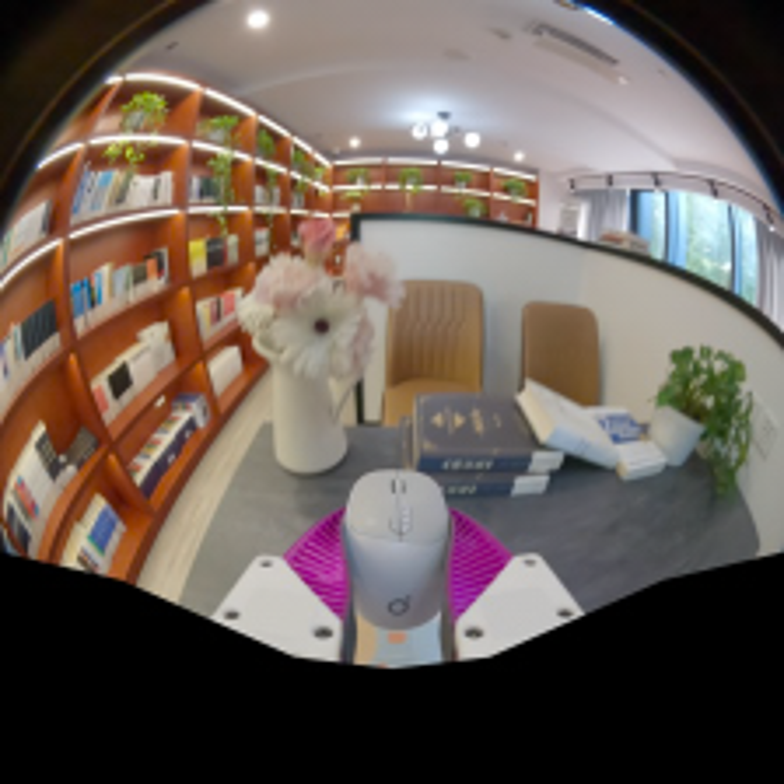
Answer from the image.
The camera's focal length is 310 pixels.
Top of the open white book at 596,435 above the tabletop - 10.8 centimeters
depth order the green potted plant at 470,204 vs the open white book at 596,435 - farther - The green potted plant
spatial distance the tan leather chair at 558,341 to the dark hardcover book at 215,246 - 204.3 centimeters
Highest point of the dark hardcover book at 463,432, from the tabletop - 6.9 centimeters
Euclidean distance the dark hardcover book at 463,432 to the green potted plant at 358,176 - 455.6 centimeters
